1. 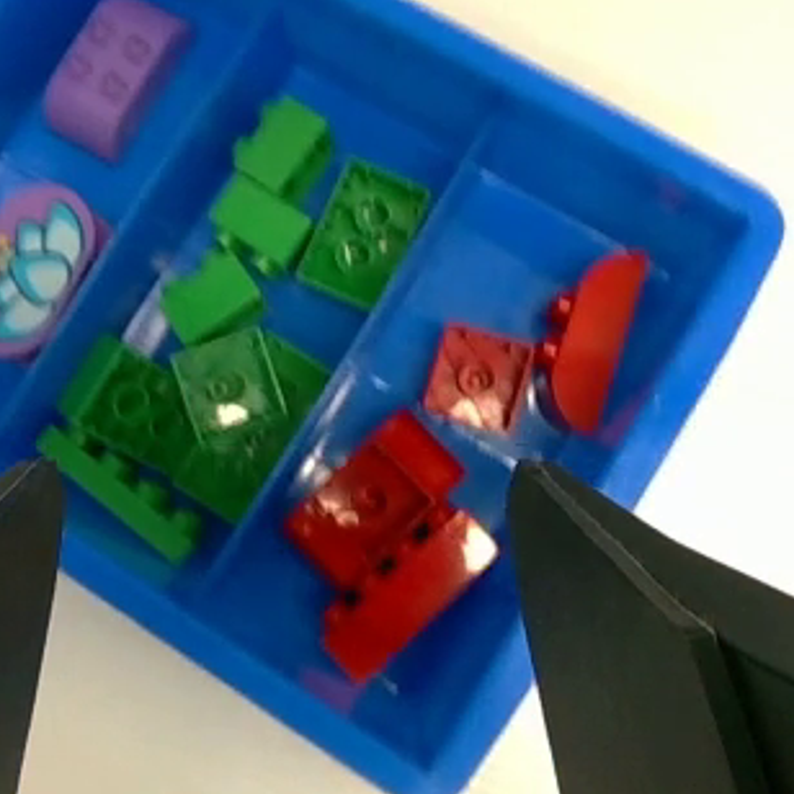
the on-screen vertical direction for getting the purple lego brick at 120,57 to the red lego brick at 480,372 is down
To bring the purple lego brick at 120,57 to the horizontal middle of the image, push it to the right.
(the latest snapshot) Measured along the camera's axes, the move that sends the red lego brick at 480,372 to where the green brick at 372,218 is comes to 0.036 m left, 0.054 m up and 0.014 m forward.
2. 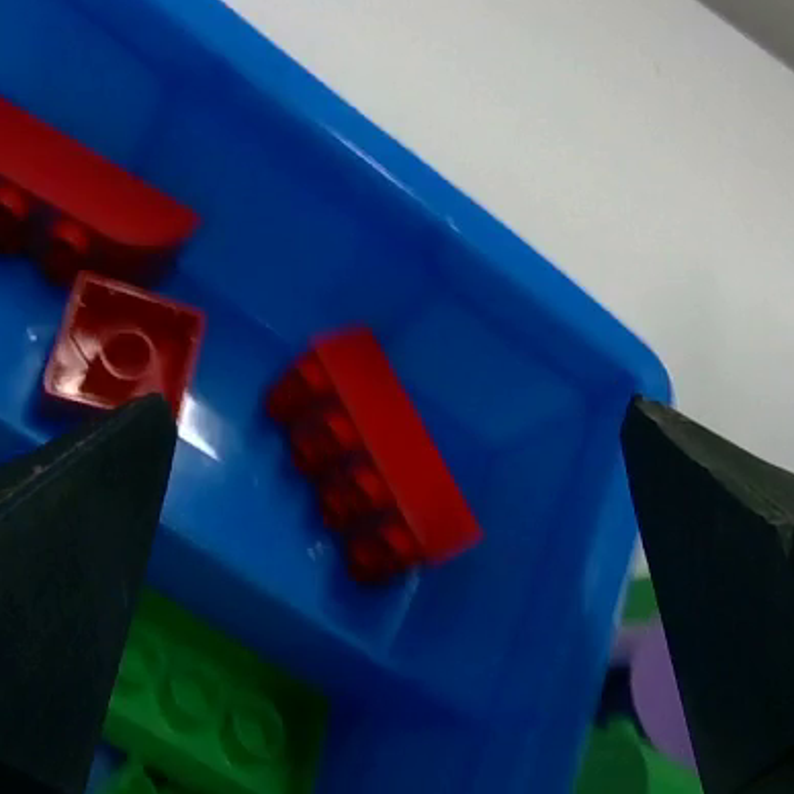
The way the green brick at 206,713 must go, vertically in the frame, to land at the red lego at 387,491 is up.
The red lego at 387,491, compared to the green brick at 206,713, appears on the right side in the image.
